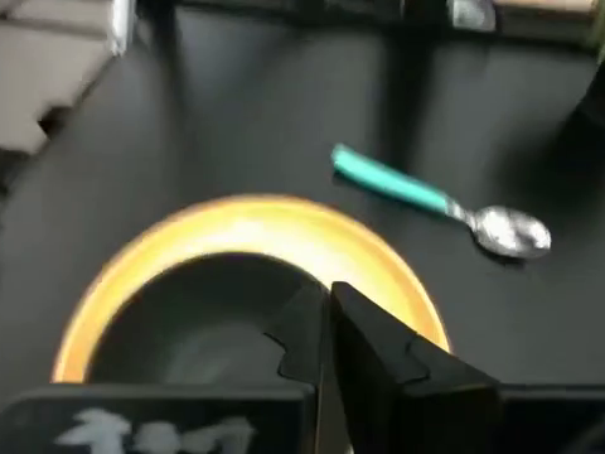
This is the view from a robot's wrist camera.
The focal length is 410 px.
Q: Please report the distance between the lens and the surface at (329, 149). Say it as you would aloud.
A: Forty centimetres
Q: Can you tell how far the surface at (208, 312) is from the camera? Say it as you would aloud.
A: Twenty-six centimetres
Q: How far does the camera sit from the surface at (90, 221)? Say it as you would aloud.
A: Thirty-six centimetres
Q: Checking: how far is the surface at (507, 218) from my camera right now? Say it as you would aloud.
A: Thirty-five centimetres
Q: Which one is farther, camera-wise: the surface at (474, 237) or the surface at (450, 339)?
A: The surface at (474, 237)
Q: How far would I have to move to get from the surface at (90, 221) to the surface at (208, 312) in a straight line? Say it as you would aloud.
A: Seventeen centimetres
